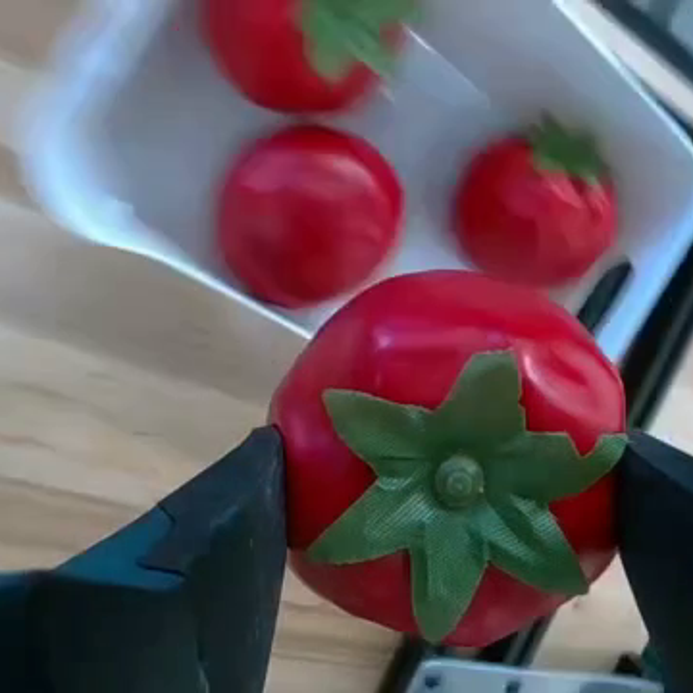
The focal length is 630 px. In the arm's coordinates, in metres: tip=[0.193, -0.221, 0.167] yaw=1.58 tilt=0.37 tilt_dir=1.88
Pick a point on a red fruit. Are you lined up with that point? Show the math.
Red fruit: pixel (449, 462)
Going straight down, the gripper lands at: (465, 454)
Offset right in the picture ~ -0.010 m
Offset up in the picture ~ 0.006 m
Picture right, in the arm's axes = (cos(yaw), sin(yaw)) = (cos(1.58), sin(1.58)) = (-0.009, 1.000)
Picture up, in the arm's axes = (-sin(yaw), cos(yaw)) = (-1.000, -0.009)
Move = offset right * picture right + offset up * picture up = -0.010 * (-0.009, 1.000) + 0.006 * (-1.000, -0.009) = (-0.006, -0.010) m
Goal = tip + move = (0.193, -0.221) + (-0.006, -0.010) = (0.187, -0.231) m
Distance to move = sqrt((-0.006)**2 + (-0.010)**2) = 0.012 m
Lined up (within 0.02 m)? 0.012 < 0.02, so yes
